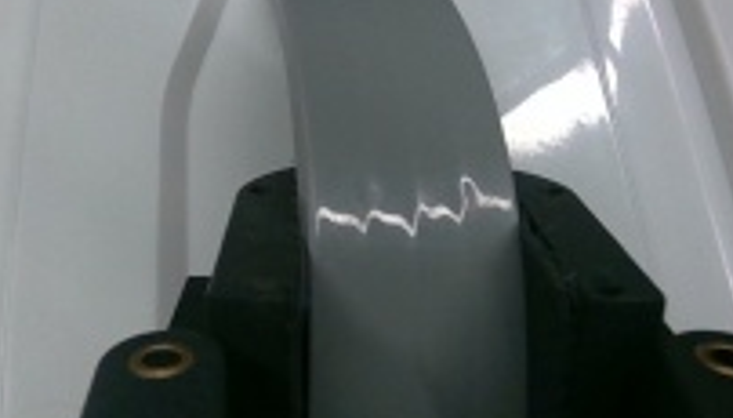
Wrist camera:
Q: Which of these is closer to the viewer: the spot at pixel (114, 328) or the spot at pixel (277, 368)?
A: The spot at pixel (277, 368).
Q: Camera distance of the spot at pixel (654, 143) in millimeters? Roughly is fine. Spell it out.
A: One hundred fifty-seven millimetres.
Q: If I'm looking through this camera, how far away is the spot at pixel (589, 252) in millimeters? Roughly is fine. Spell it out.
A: Eighty-two millimetres.
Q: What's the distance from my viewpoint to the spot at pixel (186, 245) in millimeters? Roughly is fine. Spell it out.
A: One hundred forty-six millimetres.
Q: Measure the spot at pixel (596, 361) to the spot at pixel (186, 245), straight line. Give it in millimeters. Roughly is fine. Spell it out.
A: Ninety millimetres.
